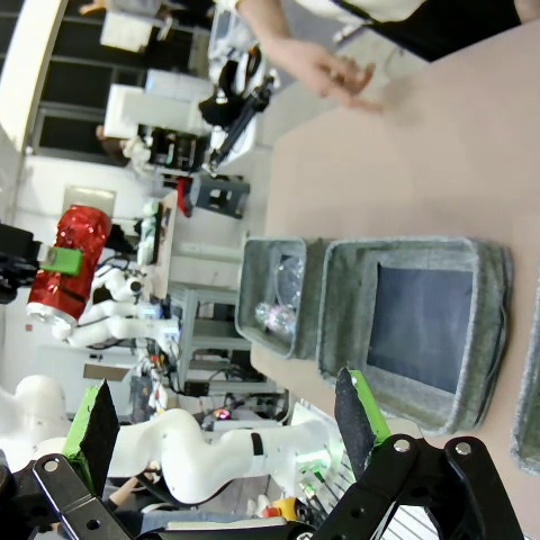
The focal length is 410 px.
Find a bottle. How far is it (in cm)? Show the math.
Position in the image: (277, 317)
Endpoints: (270, 330), (282, 306)
Apparent size = √((282 - 270)² + (330 - 306)²) = 27 px
True size ≈ 5.8 cm
Depth = focal length · true size / apparent size = 410 · 5.8 / 27 = 88.1 cm
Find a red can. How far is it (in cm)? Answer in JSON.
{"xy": [57, 297], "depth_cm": 37.3}
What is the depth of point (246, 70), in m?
1.62
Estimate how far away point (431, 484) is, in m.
0.09
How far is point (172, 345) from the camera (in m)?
2.25
